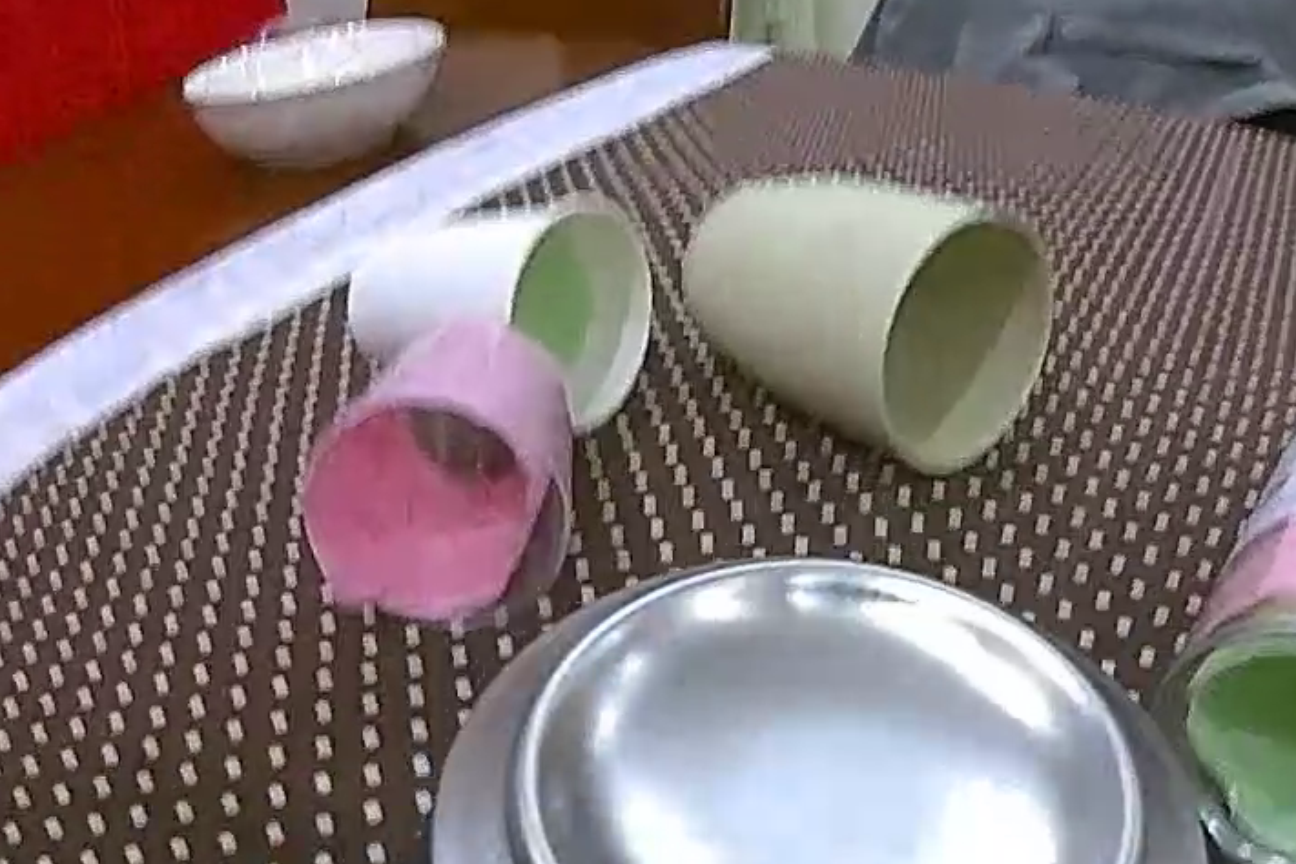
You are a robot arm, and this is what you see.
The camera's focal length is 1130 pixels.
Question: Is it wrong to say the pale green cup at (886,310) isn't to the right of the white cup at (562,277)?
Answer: yes

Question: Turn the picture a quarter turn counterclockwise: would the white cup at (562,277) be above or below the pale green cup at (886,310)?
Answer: below

